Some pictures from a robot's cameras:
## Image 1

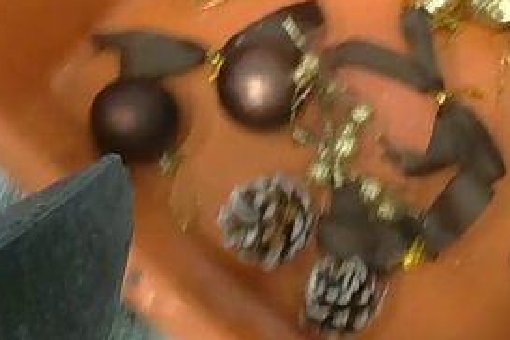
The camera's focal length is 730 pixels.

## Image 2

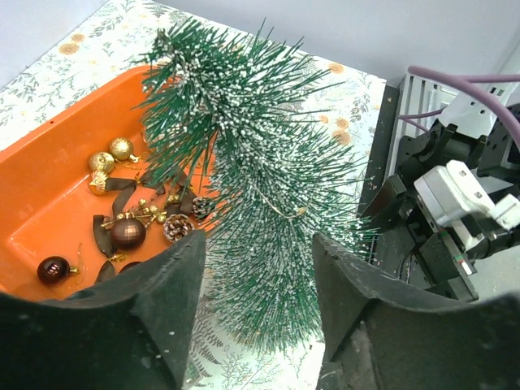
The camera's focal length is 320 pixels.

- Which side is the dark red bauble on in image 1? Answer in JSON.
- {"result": "left"}
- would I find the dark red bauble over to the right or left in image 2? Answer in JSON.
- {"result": "left"}
